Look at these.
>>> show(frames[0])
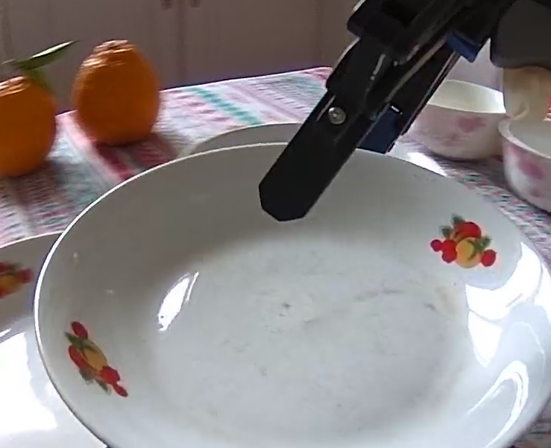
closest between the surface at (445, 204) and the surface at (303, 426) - the surface at (303, 426)
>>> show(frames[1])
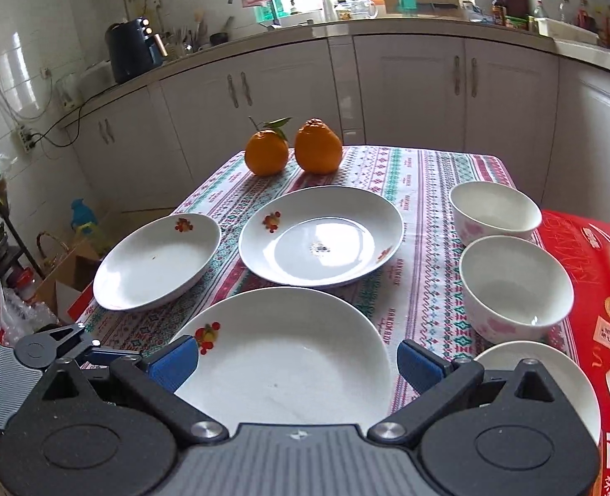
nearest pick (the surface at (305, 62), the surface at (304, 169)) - the surface at (304, 169)
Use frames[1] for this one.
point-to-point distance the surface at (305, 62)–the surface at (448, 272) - 97.9 centimetres
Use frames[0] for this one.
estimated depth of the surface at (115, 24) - 108.5 centimetres
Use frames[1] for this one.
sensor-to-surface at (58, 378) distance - 6.2 centimetres
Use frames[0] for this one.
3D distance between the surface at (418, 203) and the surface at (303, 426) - 10.9 centimetres
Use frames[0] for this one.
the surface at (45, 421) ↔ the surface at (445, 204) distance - 19.3 centimetres
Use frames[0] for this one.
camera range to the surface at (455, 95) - 52.3 centimetres
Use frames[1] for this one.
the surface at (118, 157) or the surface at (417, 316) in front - the surface at (417, 316)
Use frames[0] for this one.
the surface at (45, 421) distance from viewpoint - 21.7 centimetres
